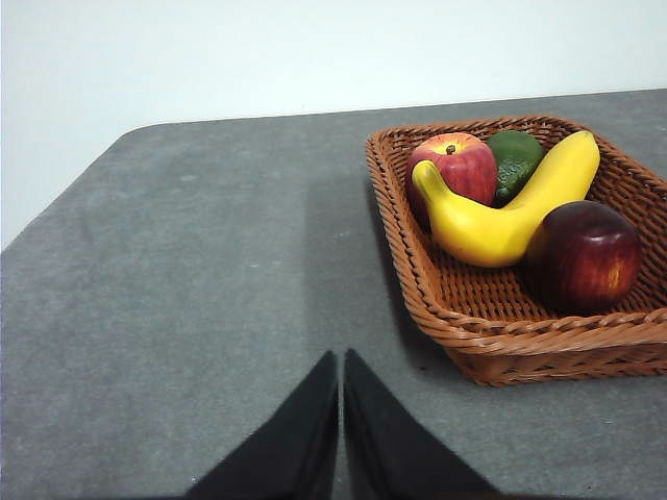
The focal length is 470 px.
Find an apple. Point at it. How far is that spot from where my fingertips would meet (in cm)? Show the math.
Where the fingertips would meet: at (345, 364), depth ~ 12.3 cm
Apple: at (582, 259), depth ~ 26.2 cm
Forward = object depth - fingertip depth = 26.2 - 12.3 = 13.9 cm
Right of the fingertips ~ 13.1 cm
Down from the fingertips ~ -2.5 cm
Straight-line distance = sqrt(forward**2 + right**2 + down**2) = sqrt(13.9**2 + 13.1**2 + (-2.5)**2) = 19.3 cm
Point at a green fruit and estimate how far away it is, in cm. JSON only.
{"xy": [517, 150], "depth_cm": 38.6}
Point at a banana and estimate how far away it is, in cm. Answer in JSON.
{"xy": [485, 236], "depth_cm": 29.6}
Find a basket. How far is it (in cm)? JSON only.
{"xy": [503, 339], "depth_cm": 20.6}
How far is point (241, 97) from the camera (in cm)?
67.6
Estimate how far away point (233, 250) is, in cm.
39.3
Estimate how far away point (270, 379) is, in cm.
27.3
